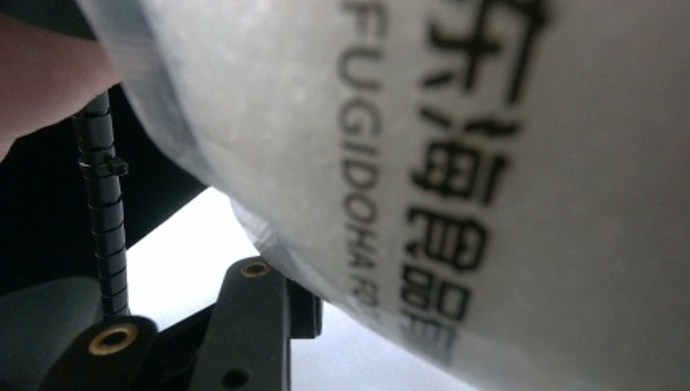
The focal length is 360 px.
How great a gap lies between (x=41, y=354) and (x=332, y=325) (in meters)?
0.15

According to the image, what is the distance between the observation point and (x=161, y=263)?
322mm

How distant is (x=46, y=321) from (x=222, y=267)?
0.12 metres

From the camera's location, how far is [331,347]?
0.691ft

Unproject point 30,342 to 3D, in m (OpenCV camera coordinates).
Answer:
(-0.160, 0.075, 0.179)

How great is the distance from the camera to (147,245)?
349 mm

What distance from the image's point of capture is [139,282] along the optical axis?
316mm

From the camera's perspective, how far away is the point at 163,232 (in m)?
0.35

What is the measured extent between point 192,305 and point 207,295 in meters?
0.01

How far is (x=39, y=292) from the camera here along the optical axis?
21.0 centimetres

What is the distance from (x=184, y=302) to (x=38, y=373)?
0.12 meters

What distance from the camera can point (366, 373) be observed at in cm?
19.3

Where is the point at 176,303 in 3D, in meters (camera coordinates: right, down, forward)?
(-0.134, 0.087, 0.282)

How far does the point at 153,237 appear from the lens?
0.35m

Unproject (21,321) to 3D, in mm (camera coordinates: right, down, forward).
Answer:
(-176, 69, 192)

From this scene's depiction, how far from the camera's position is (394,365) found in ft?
0.62
